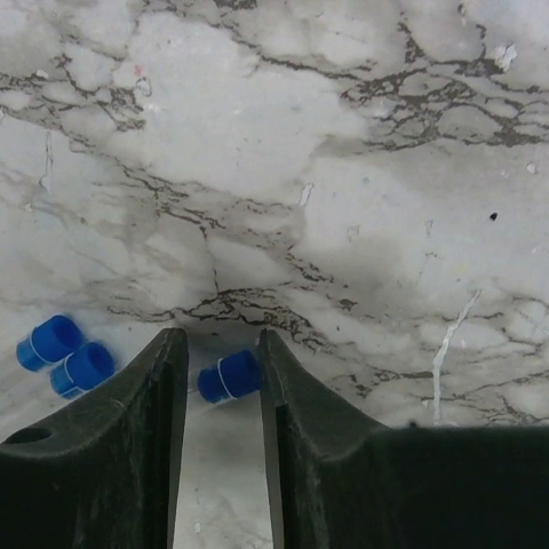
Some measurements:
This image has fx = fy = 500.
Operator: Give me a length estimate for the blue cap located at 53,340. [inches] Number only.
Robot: 0.8
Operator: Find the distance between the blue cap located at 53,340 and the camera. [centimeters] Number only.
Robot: 14.7
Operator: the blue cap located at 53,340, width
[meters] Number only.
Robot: 0.012
